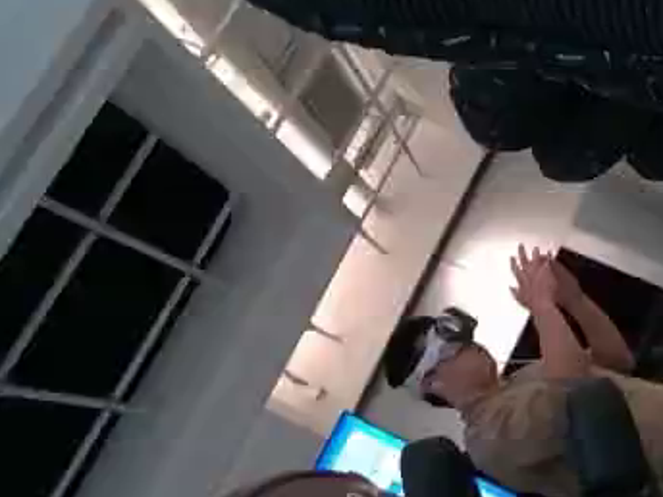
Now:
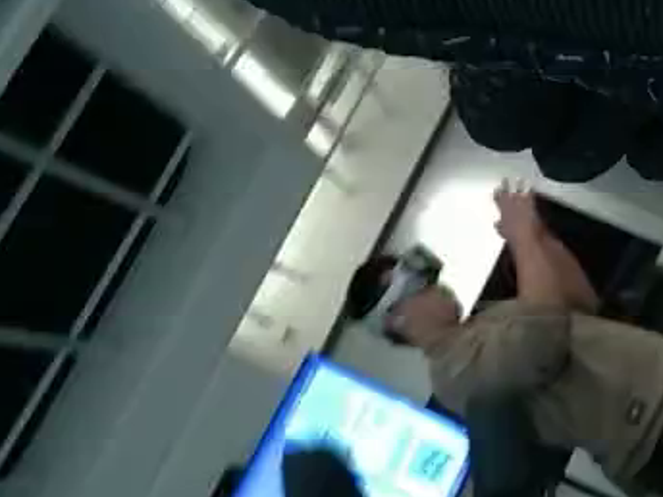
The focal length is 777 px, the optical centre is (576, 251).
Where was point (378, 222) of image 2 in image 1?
[410, 284]
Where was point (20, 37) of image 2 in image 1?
[84, 110]
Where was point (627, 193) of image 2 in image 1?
[654, 248]
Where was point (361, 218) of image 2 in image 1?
[393, 279]
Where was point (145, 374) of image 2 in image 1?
[184, 433]
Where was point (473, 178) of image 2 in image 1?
[500, 239]
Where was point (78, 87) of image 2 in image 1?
[132, 153]
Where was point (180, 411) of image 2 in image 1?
[217, 470]
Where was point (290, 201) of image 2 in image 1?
[327, 261]
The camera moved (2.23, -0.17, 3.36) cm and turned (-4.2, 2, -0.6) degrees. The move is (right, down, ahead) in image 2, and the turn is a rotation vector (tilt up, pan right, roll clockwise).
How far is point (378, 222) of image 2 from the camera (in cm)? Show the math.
In image 1: (410, 284)
Lens distortion: small
With the camera's turn undone = (410, 284) rotated by (4.2, -2, 0.6) degrees = (381, 225)
Disparity in x = 381 - 378 = 3 px, too small to triangulate
Depth by eye ≈ 454.7 cm
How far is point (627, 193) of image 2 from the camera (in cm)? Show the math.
In image 1: (654, 248)
Lens distortion: small
With the camera's turn undone = (654, 248) rotated by (4.2, -2, 0.6) degrees = (627, 192)
Disparity in y = 192 - 193 = -1 px, too small to triangulate
Depth by eye ≈ 448.4 cm
